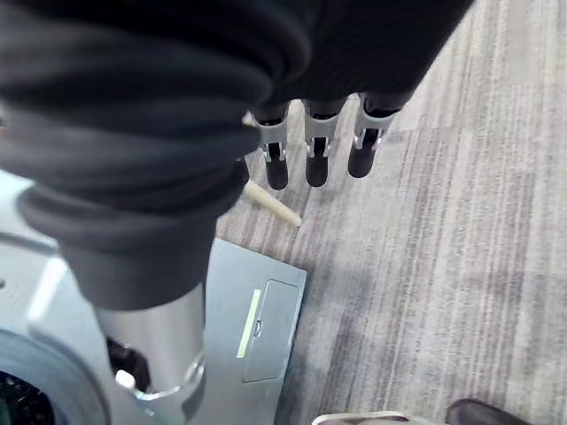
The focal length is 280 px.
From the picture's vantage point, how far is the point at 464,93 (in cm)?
47.4

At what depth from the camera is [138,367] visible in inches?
2.86

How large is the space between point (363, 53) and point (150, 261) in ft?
0.23

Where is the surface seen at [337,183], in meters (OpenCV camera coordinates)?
(0.130, -0.082, 0.542)

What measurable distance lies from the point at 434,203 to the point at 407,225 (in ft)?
0.17

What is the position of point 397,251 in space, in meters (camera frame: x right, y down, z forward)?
(0.197, 0.039, 0.434)

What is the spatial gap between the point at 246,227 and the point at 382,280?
12.40 inches

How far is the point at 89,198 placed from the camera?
0.05m

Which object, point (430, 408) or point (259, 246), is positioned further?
point (259, 246)

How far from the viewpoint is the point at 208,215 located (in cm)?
6.0

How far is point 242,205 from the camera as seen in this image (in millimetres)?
674

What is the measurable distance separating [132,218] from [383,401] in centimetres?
43.9

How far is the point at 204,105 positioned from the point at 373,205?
47.2 centimetres

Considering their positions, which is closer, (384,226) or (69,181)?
(69,181)

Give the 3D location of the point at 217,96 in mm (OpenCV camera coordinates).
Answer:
(-9, -23, 50)

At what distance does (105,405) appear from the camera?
0.763 feet

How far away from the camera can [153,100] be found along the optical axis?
0.145ft

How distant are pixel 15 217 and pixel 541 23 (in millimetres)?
751

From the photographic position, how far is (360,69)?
74mm

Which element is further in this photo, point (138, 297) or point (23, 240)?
point (23, 240)

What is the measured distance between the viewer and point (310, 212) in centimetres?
55.1

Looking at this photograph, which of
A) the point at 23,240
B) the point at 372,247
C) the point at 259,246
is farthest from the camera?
the point at 259,246

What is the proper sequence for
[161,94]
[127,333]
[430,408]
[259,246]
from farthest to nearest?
1. [259,246]
2. [430,408]
3. [127,333]
4. [161,94]
